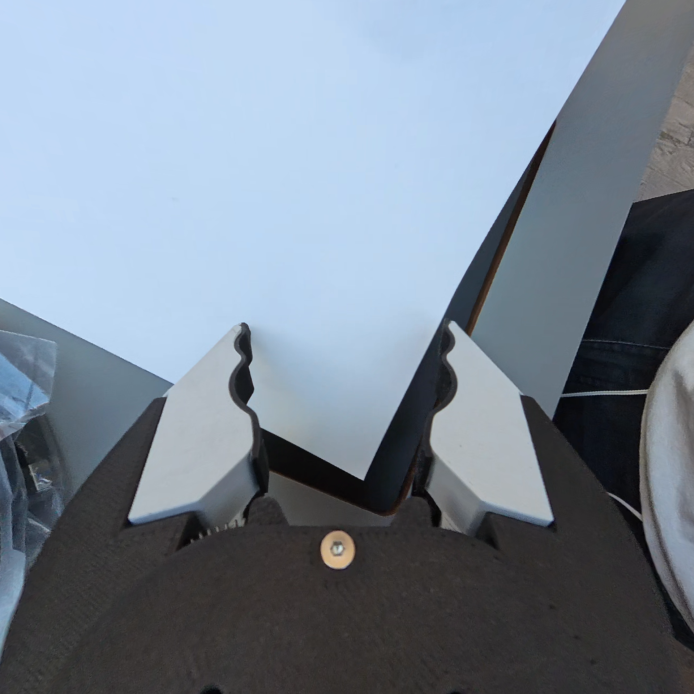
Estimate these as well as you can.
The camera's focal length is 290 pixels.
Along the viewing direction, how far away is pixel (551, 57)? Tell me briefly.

That's 17.6 cm.

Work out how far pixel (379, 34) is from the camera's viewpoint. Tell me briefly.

Roughly 16.6 cm.

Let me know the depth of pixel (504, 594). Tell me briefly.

4.5 cm from the camera.

